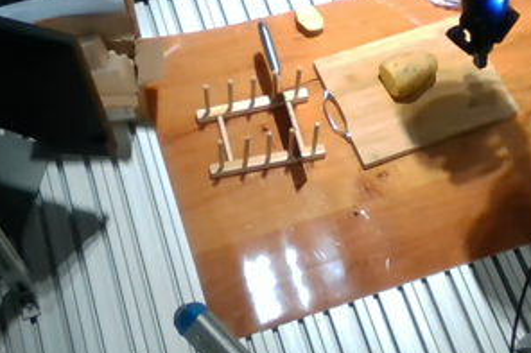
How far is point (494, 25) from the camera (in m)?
1.279
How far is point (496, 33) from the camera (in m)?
1.289
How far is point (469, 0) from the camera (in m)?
1.230
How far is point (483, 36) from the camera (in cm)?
128.1
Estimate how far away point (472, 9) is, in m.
1.234
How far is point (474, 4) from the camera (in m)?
1.226
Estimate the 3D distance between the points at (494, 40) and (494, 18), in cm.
4.5
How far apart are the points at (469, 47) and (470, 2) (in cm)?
8.5
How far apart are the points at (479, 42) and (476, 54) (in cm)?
3.4
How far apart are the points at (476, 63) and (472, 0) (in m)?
0.138
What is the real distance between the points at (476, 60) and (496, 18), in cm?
8.5
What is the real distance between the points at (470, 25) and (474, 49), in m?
0.056
